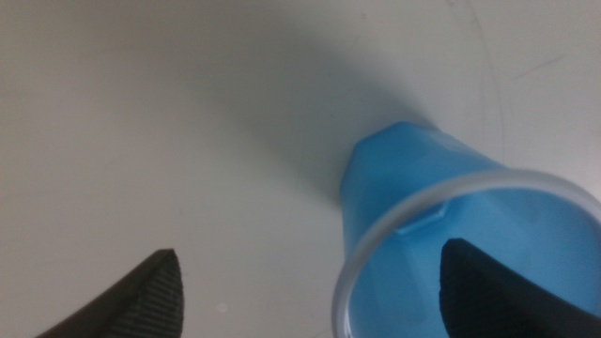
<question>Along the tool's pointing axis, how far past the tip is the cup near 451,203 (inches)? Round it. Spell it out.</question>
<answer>two inches</answer>
